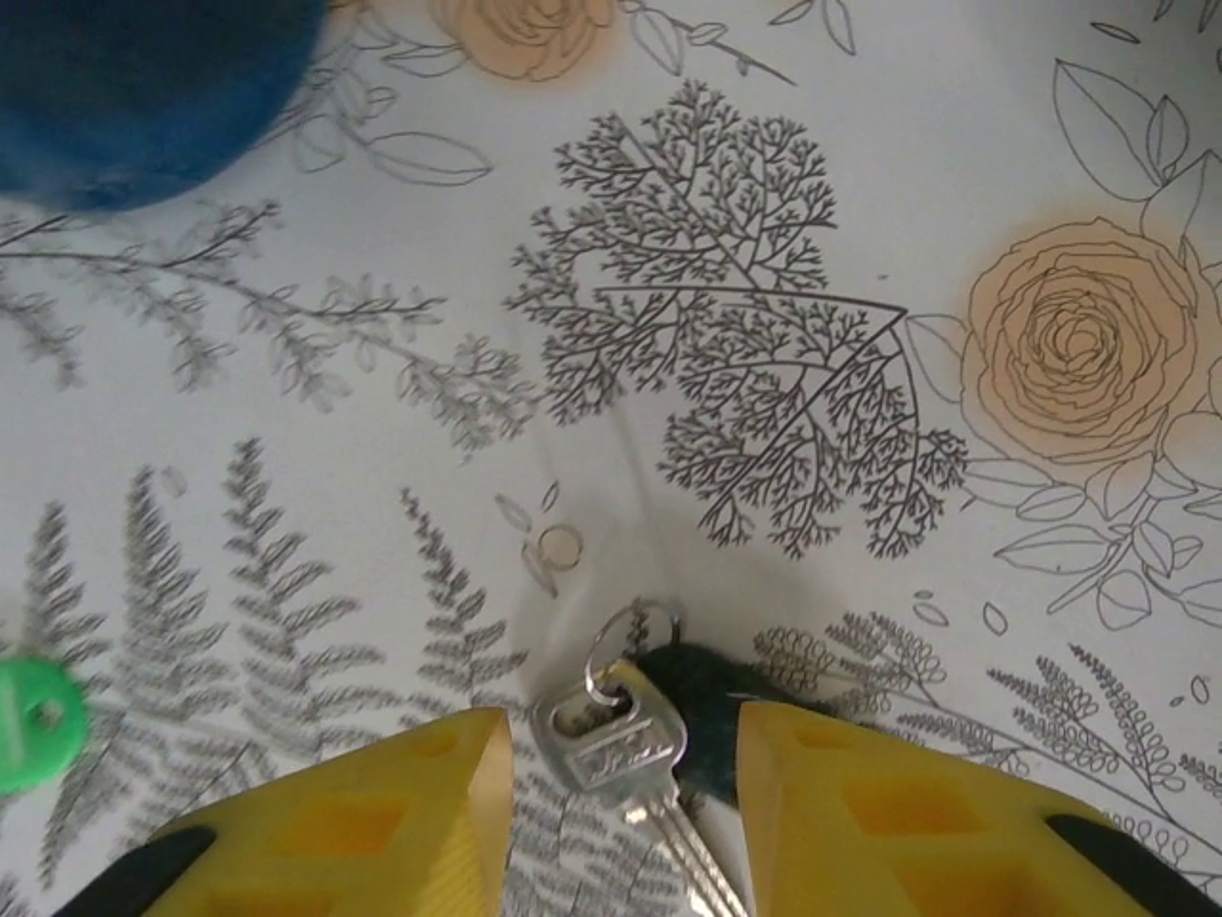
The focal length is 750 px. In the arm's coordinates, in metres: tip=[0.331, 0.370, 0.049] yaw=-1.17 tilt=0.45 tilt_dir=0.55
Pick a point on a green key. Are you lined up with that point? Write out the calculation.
Green key: pixel (44, 717)
Where the gripper would land: (636, 678)
Error right in the picture ≈ -0.103 m
Error up in the picture ≈ -0.007 m
Picture right, in the arm's axes = (cos(yaw), sin(yaw)) = (cos(-1.17), sin(-1.17)) = (0.390, -0.921)
Picture up, in the arm's axes = (-sin(yaw), cos(yaw)) = (0.921, 0.390)
Move = error right * picture right + error up * picture up = -0.103 * (0.390, -0.921) + (-0.007) * (0.921, 0.390) = (-0.047, 0.092) m
New position = tip + move = (0.331, 0.370) + (-0.047, 0.092) = (0.284, 0.462) m
Length of the move = sqrt((-0.047)^2 + 0.092^2) = 0.103 m
Lined up (within 0.02 m)? 0.103 >= 0.02, so no
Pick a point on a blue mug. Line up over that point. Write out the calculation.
Blue mug: pixel (134, 100)
Where the gripper would land: (636, 678)
Error right in the picture ≈ -0.064 m
Error up in the picture ≈ 0.085 m
Picture right, in the arm's axes = (cos(yaw), sin(yaw)) = (cos(-1.17), sin(-1.17)) = (0.390, -0.921)
Picture up, in the arm's axes = (-sin(yaw), cos(yaw)) = (0.921, 0.390)
Move = error right * picture right + error up * picture up = -0.064 * (0.390, -0.921) + 0.085 * (0.921, 0.390) = (0.053, 0.092) m
New position = tip + move = (0.331, 0.370) + (0.053, 0.092) = (0.384, 0.462) m
Length of the move = sqrt(0.053^2 + 0.092^2) = 0.106 m
Lined up before moving (within 0.02 m)? 0.106 >= 0.02, so no
